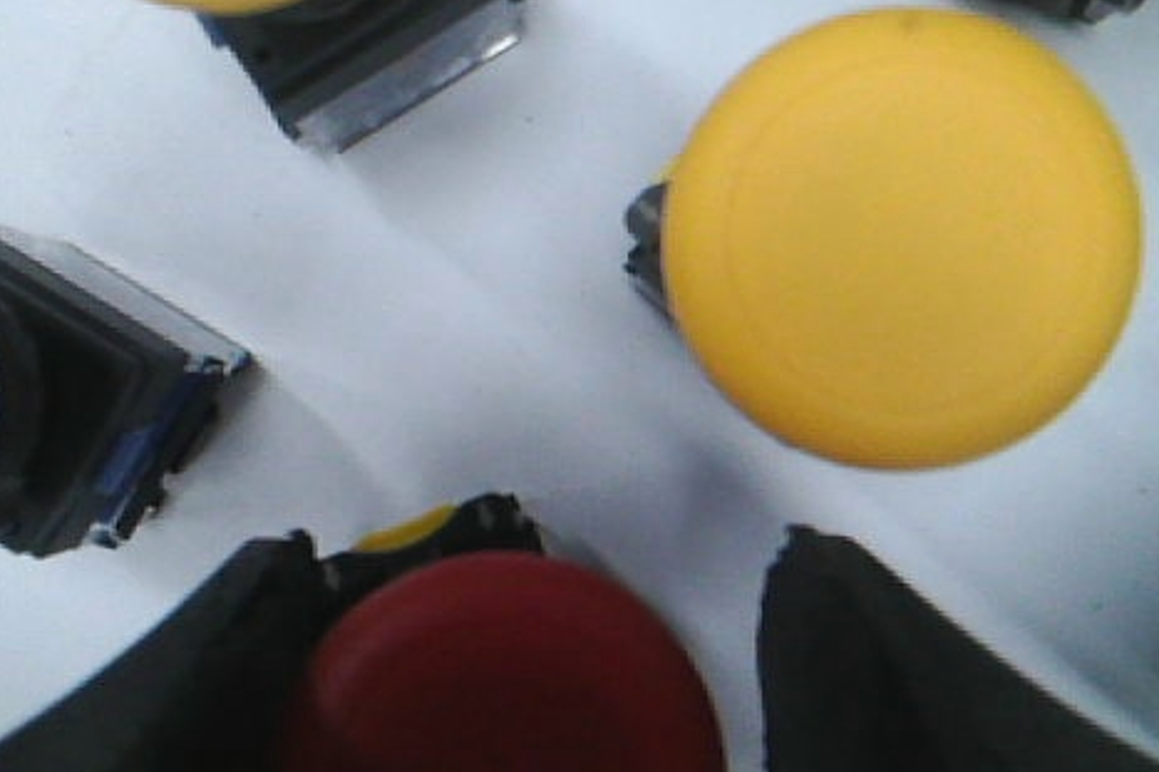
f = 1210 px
right or left: to end up in the horizontal centre of the frame, which way does the yellow button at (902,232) move? left
Quick check: is the yellow button narrow enough for fingers that open to 9 centimeters? (Y/N) Y
